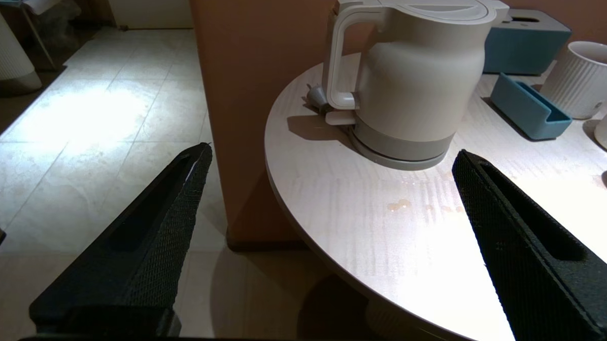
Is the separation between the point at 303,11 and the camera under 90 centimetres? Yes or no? Yes.
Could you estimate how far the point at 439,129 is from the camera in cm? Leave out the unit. 37.5
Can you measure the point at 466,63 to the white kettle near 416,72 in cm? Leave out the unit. 4.9
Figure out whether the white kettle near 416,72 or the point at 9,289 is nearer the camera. white kettle near 416,72
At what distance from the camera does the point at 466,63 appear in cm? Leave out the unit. 32.3
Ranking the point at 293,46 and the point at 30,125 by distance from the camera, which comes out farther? point at 30,125
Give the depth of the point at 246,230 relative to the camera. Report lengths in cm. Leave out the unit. 102.8
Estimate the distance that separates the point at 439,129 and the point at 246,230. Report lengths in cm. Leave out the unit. 76.8
